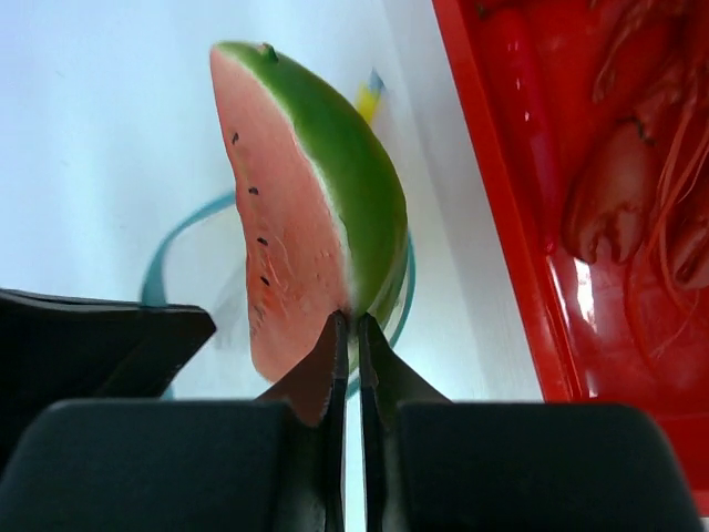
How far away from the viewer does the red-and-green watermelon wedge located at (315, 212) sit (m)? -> The red-and-green watermelon wedge located at (315, 212) sits about 0.137 m away.
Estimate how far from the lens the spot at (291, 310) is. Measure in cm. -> 17.0 cm, roughly.
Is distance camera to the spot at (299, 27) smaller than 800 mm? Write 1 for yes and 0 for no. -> 1
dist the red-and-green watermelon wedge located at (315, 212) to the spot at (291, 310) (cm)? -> Roughly 4.9 cm.
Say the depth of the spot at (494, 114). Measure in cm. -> 23.0 cm.
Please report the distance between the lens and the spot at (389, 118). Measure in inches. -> That's 12.8 in.
